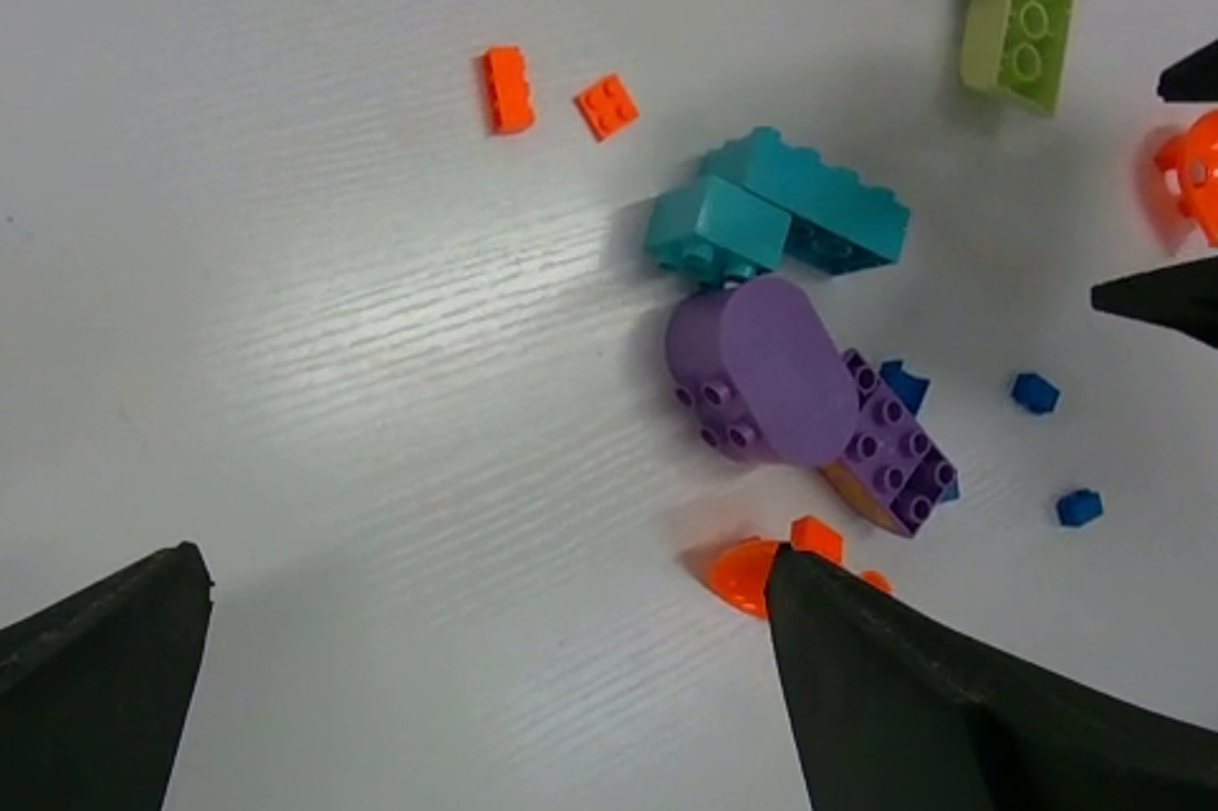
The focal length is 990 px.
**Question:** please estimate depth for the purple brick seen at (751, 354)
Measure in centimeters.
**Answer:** 30.0 cm.

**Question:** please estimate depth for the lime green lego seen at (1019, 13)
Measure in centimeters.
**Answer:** 35.2 cm.

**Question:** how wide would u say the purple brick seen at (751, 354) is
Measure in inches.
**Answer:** 2.0 in.

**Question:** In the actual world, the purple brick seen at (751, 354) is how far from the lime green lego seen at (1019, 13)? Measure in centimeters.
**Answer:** 17.5 cm.

